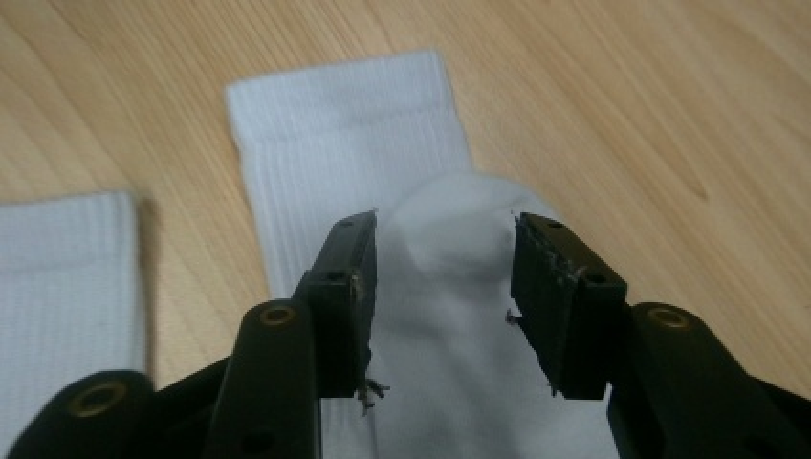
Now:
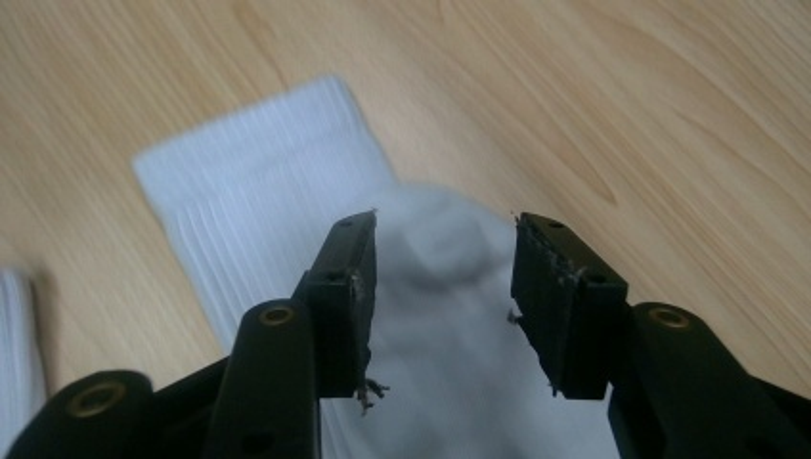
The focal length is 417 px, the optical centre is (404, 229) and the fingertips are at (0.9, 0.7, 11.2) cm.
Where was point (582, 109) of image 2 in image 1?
[680, 103]
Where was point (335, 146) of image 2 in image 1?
[421, 119]
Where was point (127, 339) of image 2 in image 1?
[223, 272]
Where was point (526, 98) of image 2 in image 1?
[626, 86]
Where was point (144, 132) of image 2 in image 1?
[249, 71]
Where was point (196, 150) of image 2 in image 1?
[289, 90]
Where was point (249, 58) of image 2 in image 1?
[357, 13]
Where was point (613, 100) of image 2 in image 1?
[711, 97]
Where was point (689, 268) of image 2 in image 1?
[776, 271]
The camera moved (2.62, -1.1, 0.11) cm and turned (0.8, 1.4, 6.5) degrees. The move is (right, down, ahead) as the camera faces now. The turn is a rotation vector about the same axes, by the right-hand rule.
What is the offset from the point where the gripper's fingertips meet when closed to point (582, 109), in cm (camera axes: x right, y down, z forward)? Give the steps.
Match in image 1: (680, 103)
Lens distortion: small
Without the rotation = (680, 103) rotated by (-0.8, -1.4, -6.5) degrees = (649, 82)
Parallax in x = 649 − 582 = 67 px
Pixels from centre = 649 − 404 = 245 px
Depth = (focal length × move right − pixels from centre × move ahead) ÷ parallax = (417 × 2.62 − 245 × 0.11) ÷ 67 = (1092.54 − 26.95) ÷ 67 = 1065.59 ÷ 67 = 15.9 cm
Right of the camera = (x − centre x) × depth ÷ focal length = (582 − 404) × 15.9 ÷ 417 = 6.8 cm
Down from the camera = (y − centre y) × depth ÷ focal length = (109 − 229) × 15.9 ÷ 417 = -4.6 cm
From the fingertips = (right, down, depth) − fingertips = (6.8, -4.6, 15.9) − (0.9, 0.7, 11.2) = (5.9, -5.3, 4.7) cm
Is that point where the fingertips would close? no
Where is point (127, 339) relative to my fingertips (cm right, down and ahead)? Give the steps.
Match in image 1: (223, 272)
Lens distortion: small
Without the rotation = (223, 272) rotated by (-0.8, -1.4, -6.5) degrees = (217, 299)
Parallax in x = 217 − 127 = 90 px
Pixels from centre = 217 − 404 = -187 px
Depth = (focal length × move right − pixels from centre × move ahead) ÷ parallax = (417 × 2.62 − (-187) × 0.11) ÷ 90 = (1092.54 − (-20.57)) ÷ 90 = 1113.11 ÷ 90 = 12.4 cm
Right of the camera = (x − centre x) × depth ÷ focal length = (127 − 404) × 12.4 ÷ 417 = -8.2 cm
Down from the camera = (y − centre y) × depth ÷ focal length = (339 − 229) × 12.4 ÷ 417 = 3.3 cm
From the fingertips = (right, down, depth) − fingertips = (-8.2, 3.3, 12.4) − (0.9, 0.7, 11.2) = (-9.1, 2.6, 1.2) cm
Is that point where the fingertips would close? no
